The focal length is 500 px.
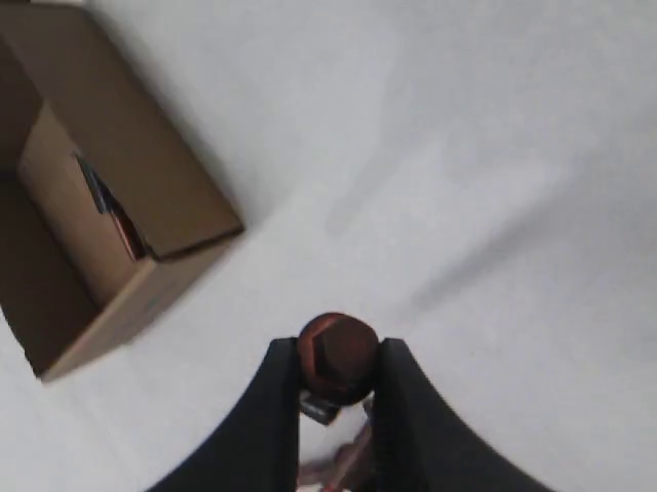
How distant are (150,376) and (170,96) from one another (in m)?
0.18

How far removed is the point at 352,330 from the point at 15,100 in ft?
0.89

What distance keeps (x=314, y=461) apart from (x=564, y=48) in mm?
221

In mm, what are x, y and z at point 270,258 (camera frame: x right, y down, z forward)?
(-32, 17, 243)

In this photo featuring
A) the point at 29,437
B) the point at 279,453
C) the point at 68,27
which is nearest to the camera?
the point at 279,453

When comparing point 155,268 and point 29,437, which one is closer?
point 155,268

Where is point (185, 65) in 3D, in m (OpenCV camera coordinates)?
(-0.071, -0.075, 0.239)

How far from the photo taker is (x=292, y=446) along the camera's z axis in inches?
3.29

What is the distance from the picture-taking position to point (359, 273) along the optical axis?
0.22 metres

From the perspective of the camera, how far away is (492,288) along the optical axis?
188mm

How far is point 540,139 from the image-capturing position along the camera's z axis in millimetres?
166

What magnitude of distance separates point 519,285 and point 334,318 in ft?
0.33

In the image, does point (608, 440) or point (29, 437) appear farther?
point (29, 437)

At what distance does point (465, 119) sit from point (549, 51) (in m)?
0.03

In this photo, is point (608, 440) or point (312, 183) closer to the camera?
point (608, 440)

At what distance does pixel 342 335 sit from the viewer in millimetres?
105

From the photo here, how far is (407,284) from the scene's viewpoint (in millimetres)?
206

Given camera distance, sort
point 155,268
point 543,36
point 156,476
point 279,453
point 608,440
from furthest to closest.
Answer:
point 156,476, point 155,268, point 608,440, point 543,36, point 279,453

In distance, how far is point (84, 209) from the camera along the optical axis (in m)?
0.31

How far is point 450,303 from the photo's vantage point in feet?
0.65

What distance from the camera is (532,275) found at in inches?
7.04

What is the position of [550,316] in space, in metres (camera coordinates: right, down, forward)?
(0.076, 0.033, 0.179)

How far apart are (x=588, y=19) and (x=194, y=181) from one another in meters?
0.17
